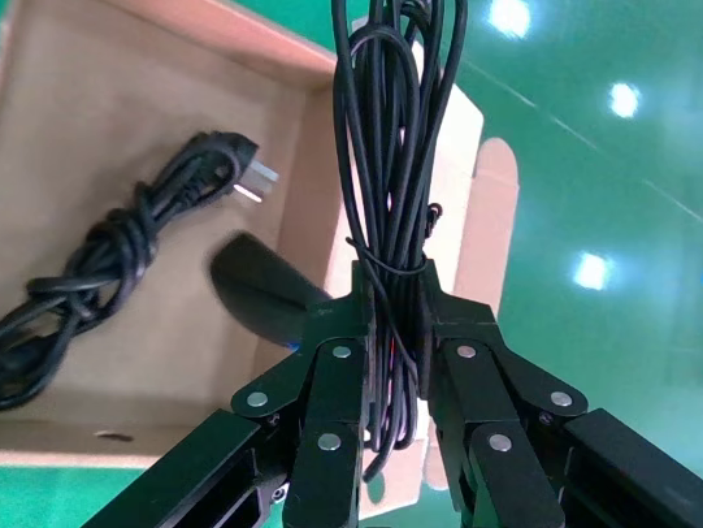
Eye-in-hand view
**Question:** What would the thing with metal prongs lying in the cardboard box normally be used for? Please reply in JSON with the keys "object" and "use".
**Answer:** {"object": "power cord", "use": "connecting an electrical device to a wall outlet"}

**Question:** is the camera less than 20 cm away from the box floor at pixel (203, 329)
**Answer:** No.

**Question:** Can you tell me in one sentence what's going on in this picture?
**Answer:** A black gripper is holding a bundle of black cable above an open cardboard box that has another black cord in it, with a shiny green surface around it.

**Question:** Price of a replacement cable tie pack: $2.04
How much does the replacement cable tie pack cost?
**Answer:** $2.04

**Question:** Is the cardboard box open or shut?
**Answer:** Open

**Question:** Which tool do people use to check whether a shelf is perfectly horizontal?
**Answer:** A spirit level

